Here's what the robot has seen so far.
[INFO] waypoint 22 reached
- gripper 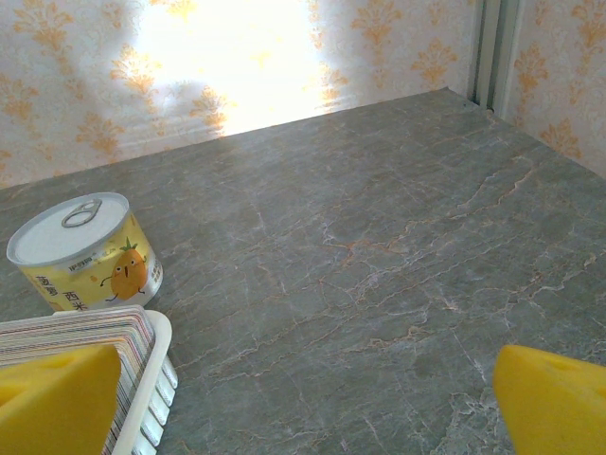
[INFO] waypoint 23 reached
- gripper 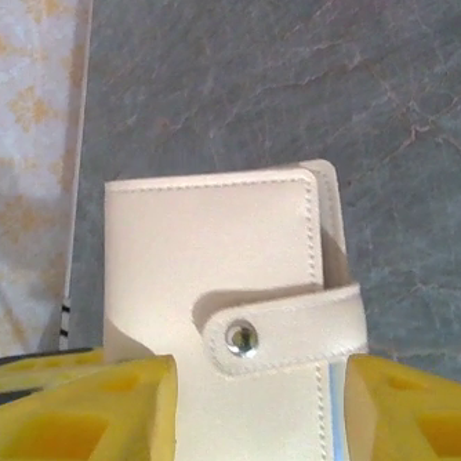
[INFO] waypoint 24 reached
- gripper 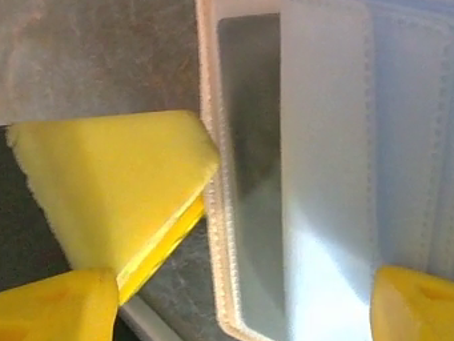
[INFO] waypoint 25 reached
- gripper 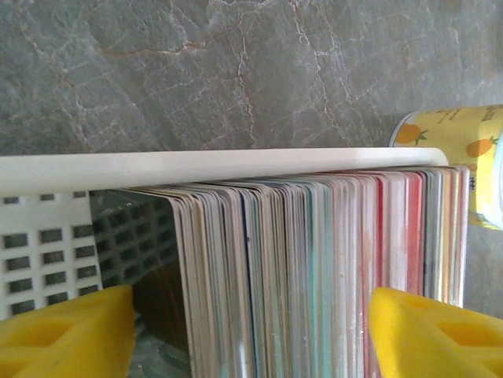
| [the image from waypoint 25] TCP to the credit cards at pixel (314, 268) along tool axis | 0.7cm |
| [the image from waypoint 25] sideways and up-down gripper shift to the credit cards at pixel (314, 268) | right: 1.8cm, up: 0.8cm |
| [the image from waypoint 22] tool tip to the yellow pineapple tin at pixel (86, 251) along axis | 12.0cm |
